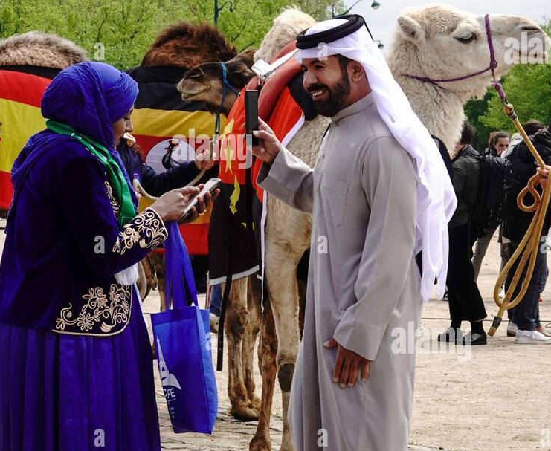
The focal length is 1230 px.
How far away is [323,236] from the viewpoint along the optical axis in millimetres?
4511

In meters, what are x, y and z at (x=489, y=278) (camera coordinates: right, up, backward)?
(3.32, -0.83, -19.44)

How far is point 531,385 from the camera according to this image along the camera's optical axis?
33.5 ft

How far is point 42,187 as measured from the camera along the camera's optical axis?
4611mm

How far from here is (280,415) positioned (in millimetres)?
8578

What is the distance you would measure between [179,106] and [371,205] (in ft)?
20.2

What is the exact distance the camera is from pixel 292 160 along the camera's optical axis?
4.90 meters

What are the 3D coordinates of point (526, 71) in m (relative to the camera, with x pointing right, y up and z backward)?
(11.11, 6.84, -55.23)

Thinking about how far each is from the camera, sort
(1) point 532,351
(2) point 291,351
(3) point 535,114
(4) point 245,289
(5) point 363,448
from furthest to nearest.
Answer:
1. (3) point 535,114
2. (1) point 532,351
3. (4) point 245,289
4. (2) point 291,351
5. (5) point 363,448

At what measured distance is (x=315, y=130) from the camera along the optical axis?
679cm

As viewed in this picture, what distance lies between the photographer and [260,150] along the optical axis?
15.9ft

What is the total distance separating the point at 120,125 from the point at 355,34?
1062 mm

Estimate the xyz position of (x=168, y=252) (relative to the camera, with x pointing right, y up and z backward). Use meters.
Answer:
(-0.44, -0.11, -5.11)

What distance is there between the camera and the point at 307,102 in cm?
647

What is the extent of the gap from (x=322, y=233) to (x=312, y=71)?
607 mm

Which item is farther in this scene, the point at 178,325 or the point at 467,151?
the point at 467,151

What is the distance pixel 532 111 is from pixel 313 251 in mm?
52202

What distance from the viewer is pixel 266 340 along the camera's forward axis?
7.17 metres

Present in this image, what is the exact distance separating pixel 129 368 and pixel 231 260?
278 centimetres

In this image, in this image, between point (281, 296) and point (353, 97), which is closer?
point (353, 97)

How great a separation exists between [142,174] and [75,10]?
34.2m

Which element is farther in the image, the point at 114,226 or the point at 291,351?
the point at 291,351

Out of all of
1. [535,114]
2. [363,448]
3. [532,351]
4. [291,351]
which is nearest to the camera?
[363,448]
